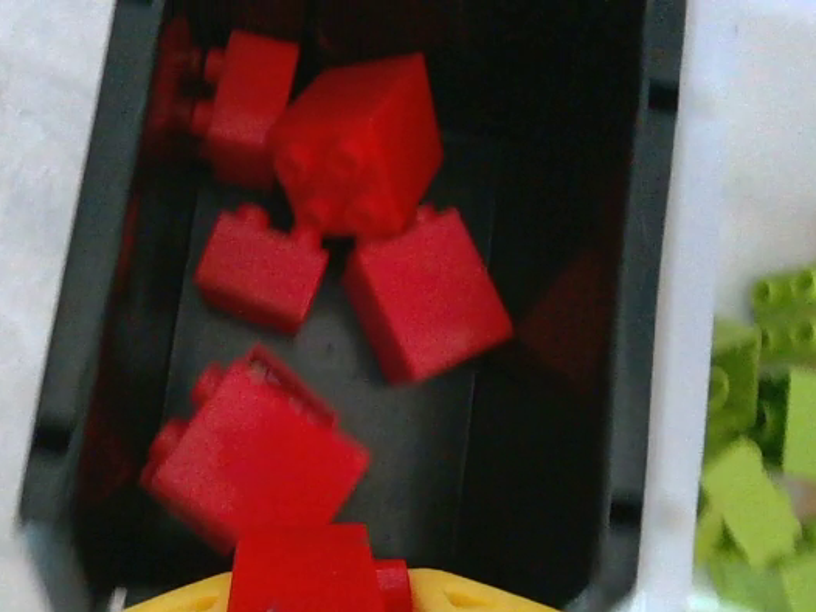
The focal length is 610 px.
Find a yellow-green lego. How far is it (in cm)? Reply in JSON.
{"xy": [754, 508], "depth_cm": 17.3}
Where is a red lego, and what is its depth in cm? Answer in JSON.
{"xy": [419, 288], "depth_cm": 16.6}
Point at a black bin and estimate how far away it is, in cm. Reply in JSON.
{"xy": [506, 477], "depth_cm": 16.6}
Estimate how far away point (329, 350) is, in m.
0.195
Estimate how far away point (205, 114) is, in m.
0.164
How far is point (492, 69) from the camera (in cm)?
16.8
